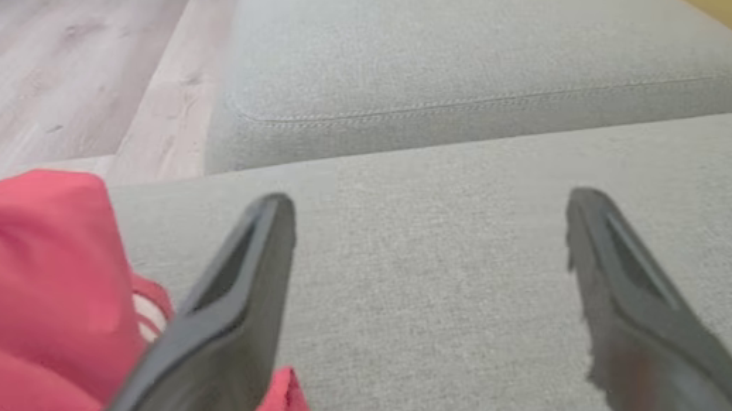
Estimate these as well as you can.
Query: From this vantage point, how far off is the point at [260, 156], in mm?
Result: 603 millimeters
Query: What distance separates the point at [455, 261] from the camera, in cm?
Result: 33.0 centimeters
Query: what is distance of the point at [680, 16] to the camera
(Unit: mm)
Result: 705 millimeters
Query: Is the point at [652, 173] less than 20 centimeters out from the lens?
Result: nope
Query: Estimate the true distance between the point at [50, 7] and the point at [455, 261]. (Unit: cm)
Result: 223.4 centimeters
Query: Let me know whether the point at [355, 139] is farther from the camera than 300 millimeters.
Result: yep
